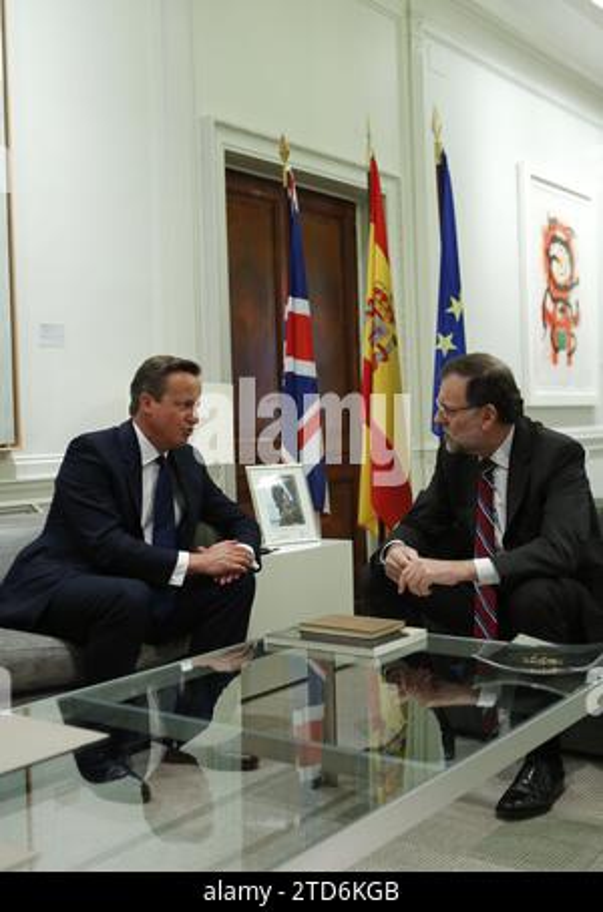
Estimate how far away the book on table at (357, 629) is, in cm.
214.5
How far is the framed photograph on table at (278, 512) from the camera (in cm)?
352.1
